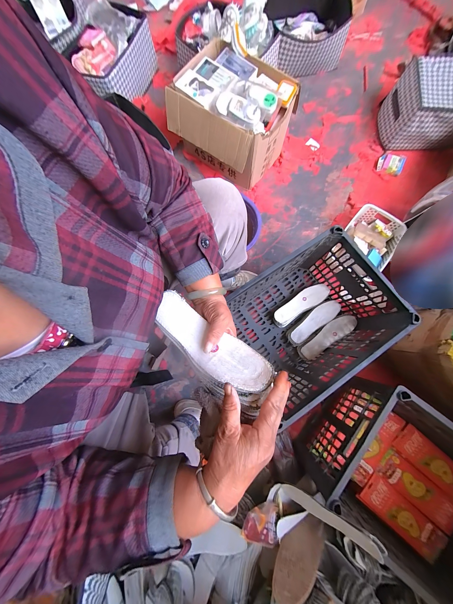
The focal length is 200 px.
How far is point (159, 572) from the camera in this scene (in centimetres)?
48.8

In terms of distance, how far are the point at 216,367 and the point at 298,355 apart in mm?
562

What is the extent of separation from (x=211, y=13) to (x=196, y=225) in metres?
1.50

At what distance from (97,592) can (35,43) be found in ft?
2.55

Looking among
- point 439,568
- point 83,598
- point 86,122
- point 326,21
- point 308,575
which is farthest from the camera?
point 326,21

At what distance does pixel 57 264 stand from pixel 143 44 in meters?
1.59

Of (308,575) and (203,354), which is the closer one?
(203,354)

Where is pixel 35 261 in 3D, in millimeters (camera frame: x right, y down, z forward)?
(-128, -27, 132)

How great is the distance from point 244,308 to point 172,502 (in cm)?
62.6

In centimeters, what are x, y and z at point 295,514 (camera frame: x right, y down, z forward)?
(17.7, 55.0, 50.9)

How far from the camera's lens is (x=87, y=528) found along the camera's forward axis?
0.687 ft

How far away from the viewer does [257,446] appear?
219 mm

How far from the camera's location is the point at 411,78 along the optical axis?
0.84 m

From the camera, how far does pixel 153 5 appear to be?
132.9 centimetres

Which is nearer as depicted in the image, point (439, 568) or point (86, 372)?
point (86, 372)

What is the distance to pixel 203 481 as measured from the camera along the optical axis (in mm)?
214

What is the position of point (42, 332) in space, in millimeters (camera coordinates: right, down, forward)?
(-166, 28, 178)

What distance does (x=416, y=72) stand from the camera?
0.82 m

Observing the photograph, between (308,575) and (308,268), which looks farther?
(308,268)

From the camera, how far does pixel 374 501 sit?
60.4 centimetres

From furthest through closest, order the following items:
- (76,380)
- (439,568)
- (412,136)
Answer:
(412,136)
(439,568)
(76,380)

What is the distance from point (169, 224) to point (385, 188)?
110.6 centimetres

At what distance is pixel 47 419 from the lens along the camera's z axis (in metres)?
0.18
